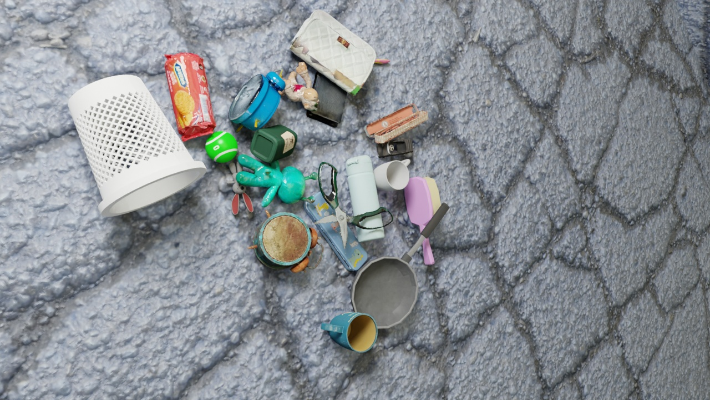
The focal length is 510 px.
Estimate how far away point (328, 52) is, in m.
1.177
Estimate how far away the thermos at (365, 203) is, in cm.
123.1
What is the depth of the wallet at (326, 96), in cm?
123.1
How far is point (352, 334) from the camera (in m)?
1.111
